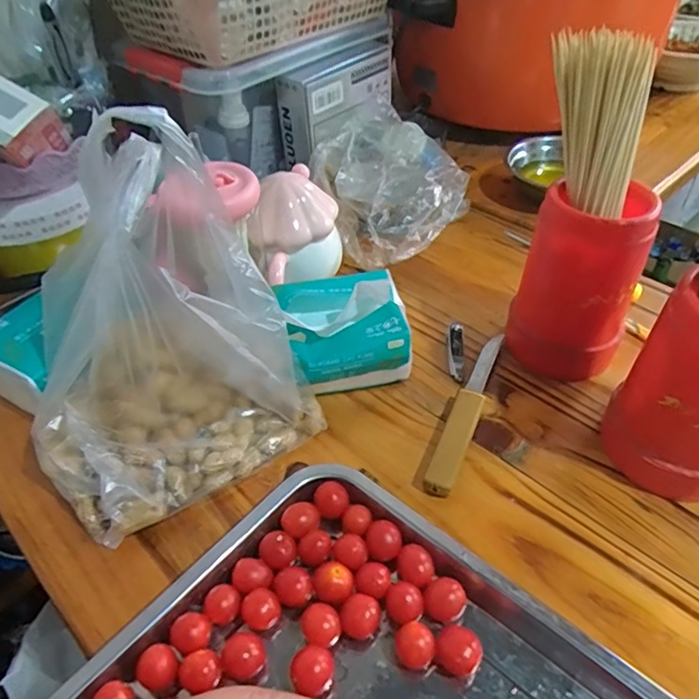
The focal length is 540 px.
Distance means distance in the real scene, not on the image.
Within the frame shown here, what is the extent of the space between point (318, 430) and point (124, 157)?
0.780 ft

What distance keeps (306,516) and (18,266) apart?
1.445 feet

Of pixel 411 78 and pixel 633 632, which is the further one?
pixel 411 78

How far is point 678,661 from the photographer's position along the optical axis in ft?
1.04

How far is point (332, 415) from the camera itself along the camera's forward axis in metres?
0.45

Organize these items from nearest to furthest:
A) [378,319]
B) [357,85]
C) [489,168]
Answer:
[378,319], [357,85], [489,168]

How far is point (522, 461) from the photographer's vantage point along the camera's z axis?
417mm

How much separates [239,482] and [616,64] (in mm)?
389

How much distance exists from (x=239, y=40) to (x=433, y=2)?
27.3 cm

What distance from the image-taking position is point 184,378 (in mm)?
429

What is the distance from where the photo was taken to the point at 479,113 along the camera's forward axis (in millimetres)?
793

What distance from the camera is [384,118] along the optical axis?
64.5 centimetres

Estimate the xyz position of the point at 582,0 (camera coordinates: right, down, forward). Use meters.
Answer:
(0.305, -0.455, 0.709)

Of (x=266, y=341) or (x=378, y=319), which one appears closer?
(x=266, y=341)

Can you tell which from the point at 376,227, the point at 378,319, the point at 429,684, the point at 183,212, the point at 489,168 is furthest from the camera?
the point at 489,168

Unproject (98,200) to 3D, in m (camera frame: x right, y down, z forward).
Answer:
(-0.162, -0.096, 0.351)

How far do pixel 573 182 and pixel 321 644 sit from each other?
14.14 inches

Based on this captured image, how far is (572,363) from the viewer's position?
0.46m

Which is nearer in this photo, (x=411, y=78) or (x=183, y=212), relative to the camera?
(x=183, y=212)

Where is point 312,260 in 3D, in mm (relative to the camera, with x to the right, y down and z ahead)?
(-37, -89, 545)

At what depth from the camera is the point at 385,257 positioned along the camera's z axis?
0.57 meters

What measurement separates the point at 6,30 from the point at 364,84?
0.39m

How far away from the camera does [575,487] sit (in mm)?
399
